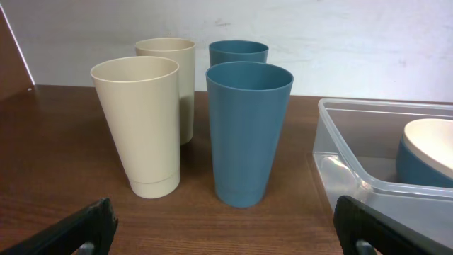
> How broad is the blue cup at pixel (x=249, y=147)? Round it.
~7 cm
